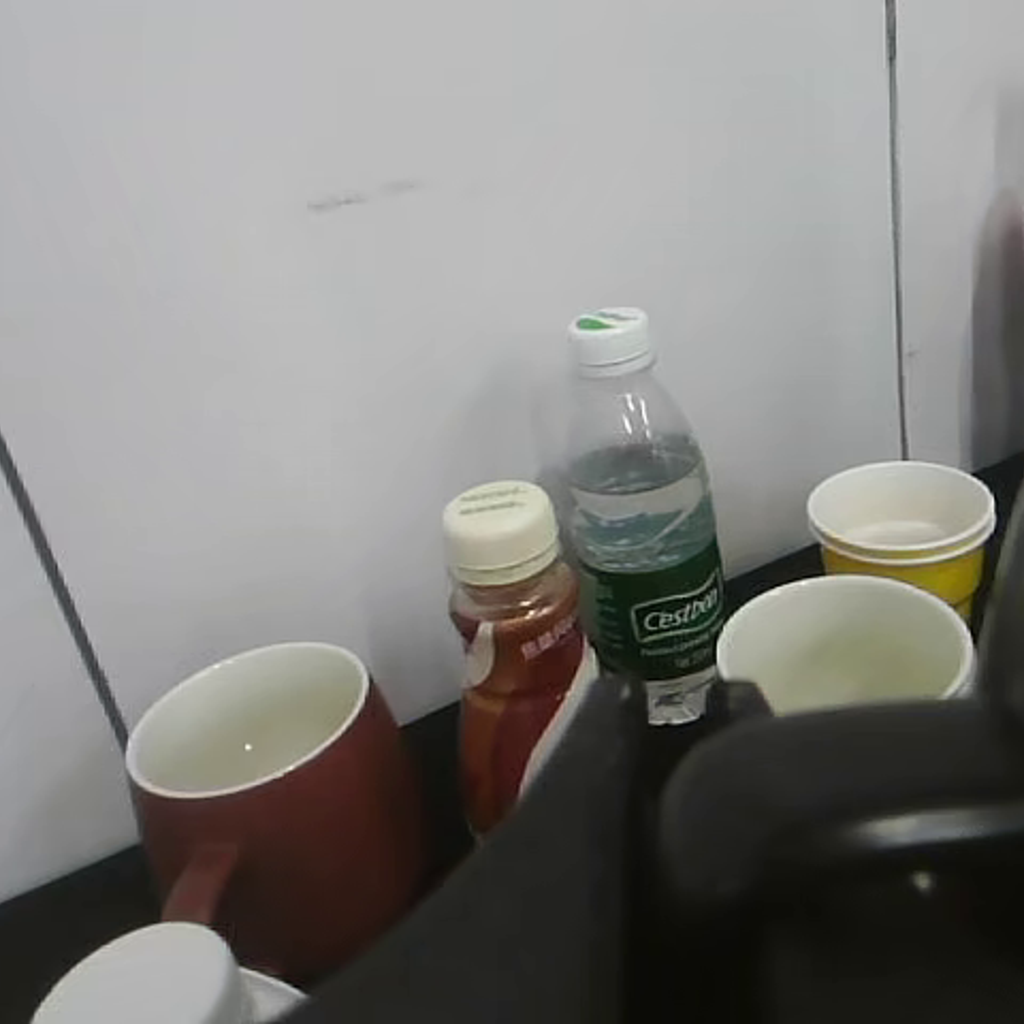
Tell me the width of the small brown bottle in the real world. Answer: roughly 33 millimetres
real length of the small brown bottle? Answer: Approximately 79 millimetres.
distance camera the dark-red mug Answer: 311 millimetres or so.
